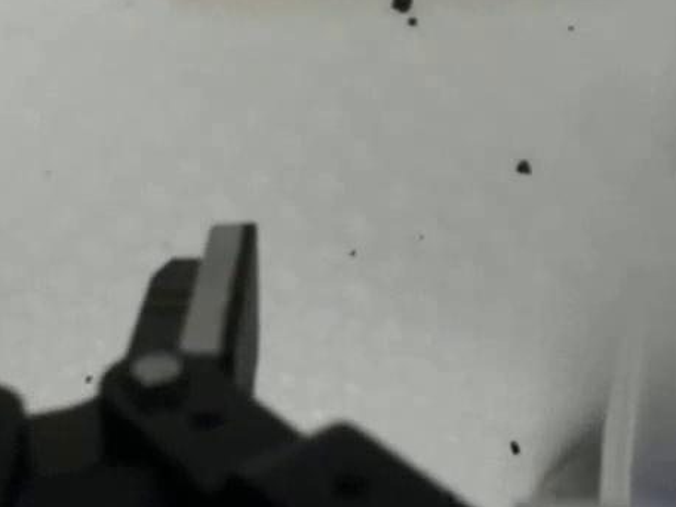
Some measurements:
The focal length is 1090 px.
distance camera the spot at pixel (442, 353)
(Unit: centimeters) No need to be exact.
It's about 26 cm away.

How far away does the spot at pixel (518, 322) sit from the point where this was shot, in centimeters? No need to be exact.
26 cm from the camera.

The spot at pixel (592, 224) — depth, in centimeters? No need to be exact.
It's about 24 cm away.

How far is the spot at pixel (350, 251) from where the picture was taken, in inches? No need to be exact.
The camera is 10 in from the spot at pixel (350, 251).

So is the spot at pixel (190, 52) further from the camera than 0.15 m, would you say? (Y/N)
Y

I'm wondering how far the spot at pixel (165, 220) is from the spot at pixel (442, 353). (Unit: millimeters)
~76 mm

